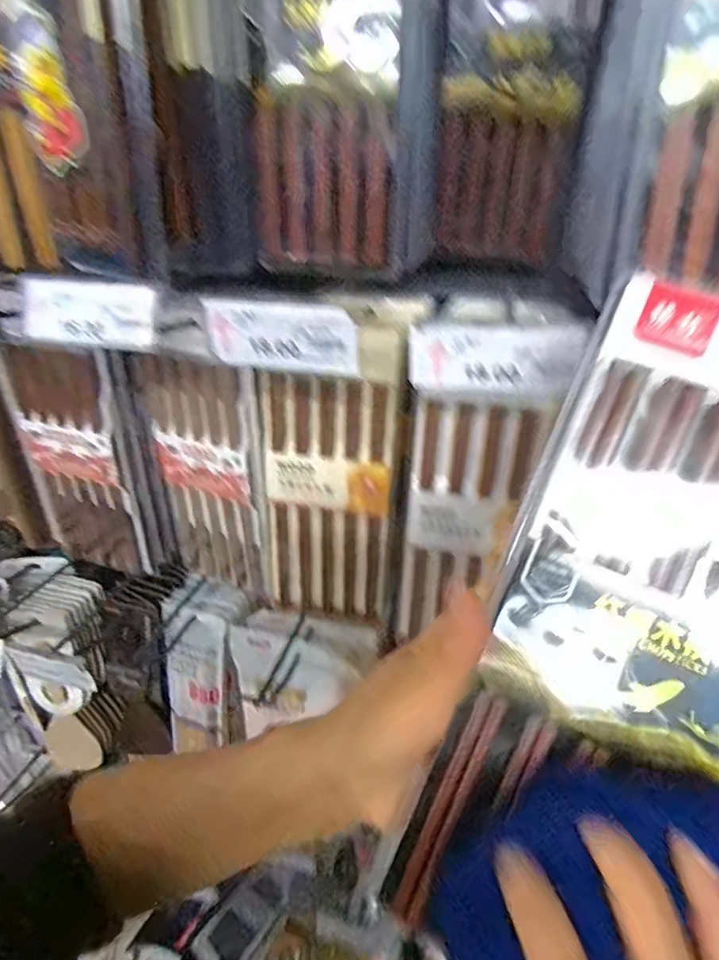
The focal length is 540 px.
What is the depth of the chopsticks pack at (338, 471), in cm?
48.9
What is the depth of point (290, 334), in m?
0.335
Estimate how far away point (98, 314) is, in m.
0.346
